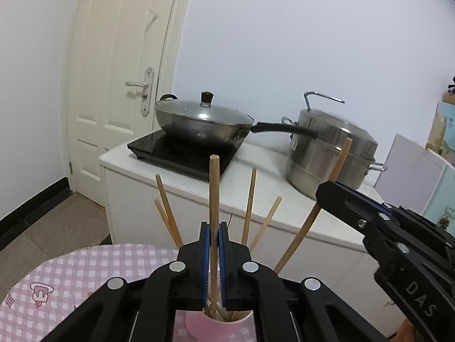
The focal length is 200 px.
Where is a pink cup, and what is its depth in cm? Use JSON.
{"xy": [212, 330], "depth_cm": 18.7}
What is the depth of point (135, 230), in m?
0.573
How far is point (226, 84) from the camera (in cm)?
78.1
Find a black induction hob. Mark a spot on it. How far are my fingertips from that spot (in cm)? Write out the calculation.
Where the fingertips would meet: pixel (213, 230), depth ≈ 13.1 cm
Black induction hob: pixel (180, 150), depth ≈ 54.6 cm
Ahead = object depth − fingertip depth = 54.6 − 13.1 = 41.5 cm
Right of the fingertips ≈ -9.1 cm
Down from the fingertips ≈ -11.1 cm
Total distance = √(ahead² + right² + down²) = √(41.5² + (-9.1)² + (-11.1)²) = 43.9 cm
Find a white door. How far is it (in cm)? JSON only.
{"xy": [122, 76], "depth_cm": 89.5}
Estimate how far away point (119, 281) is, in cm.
6.5
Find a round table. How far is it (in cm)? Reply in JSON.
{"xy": [83, 270], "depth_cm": 27.8}
